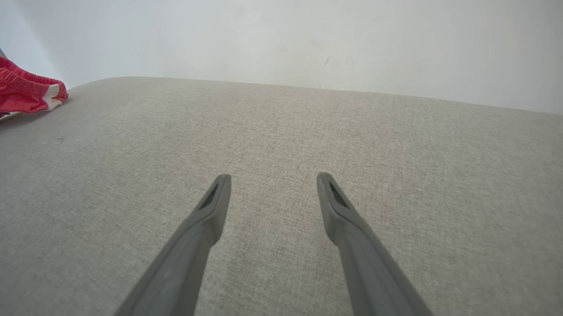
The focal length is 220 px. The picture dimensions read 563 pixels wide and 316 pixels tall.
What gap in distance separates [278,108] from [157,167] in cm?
14.7

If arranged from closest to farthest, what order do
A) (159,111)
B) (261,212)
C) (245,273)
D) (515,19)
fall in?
(245,273) < (261,212) < (159,111) < (515,19)

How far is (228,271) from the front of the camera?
0.379 feet

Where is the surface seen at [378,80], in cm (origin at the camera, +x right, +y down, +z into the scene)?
(20.2, -19.6, 44.9)

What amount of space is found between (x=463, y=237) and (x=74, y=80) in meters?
1.24

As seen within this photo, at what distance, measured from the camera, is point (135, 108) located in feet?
0.93

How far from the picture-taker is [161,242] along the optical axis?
131mm

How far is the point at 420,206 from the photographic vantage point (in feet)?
0.44

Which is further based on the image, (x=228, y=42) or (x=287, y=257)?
(x=228, y=42)

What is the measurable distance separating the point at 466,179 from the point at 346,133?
0.10 meters

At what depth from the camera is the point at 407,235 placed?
0.12 metres

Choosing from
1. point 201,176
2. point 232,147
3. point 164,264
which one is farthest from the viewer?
point 232,147

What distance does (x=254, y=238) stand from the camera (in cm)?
12.7

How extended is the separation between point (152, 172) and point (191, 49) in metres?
0.52

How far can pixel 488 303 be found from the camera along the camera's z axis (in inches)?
3.68

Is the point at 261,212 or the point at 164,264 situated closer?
the point at 164,264

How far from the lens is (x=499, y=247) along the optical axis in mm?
112

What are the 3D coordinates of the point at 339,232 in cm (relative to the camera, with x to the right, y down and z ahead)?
(2.2, 2.2, 8.2)

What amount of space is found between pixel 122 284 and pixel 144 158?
4.50 inches

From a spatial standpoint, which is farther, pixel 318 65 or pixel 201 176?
pixel 318 65

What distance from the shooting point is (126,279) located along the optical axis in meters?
0.12

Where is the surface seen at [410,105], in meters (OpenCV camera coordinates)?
(0.154, -0.082, 0.256)

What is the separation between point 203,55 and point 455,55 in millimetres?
557
